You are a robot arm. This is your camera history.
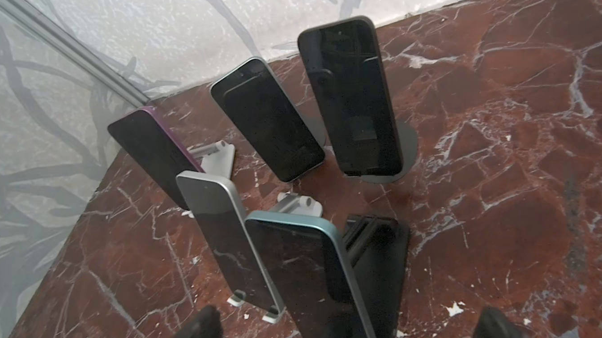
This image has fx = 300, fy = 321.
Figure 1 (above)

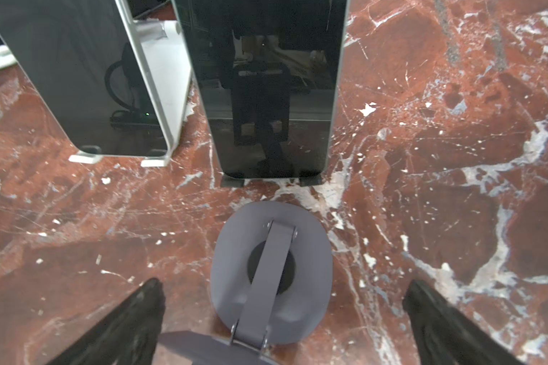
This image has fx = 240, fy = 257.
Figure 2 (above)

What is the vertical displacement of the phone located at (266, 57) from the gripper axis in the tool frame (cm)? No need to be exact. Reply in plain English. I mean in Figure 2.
The phone located at (266, 57) is 7 centimeters up.

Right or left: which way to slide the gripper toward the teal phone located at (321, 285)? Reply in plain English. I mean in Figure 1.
Left!

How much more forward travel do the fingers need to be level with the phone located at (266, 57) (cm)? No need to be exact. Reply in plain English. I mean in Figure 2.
About 6 centimeters along the axis.

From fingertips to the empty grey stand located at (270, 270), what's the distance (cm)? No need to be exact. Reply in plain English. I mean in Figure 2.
It measures 4 centimeters.

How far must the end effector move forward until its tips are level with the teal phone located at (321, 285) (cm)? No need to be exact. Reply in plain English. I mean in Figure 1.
8 centimeters ahead.

